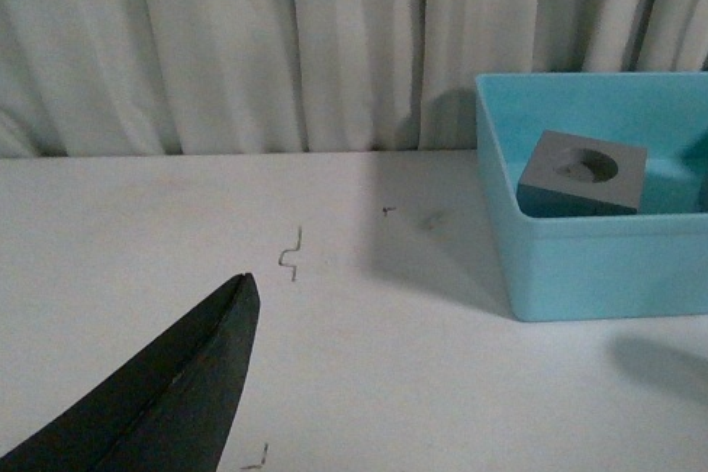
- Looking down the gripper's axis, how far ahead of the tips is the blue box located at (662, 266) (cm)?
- approx. 23.0 cm
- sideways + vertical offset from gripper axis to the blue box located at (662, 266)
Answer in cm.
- right 15.2 cm, then down 19.5 cm
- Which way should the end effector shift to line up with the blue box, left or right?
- right
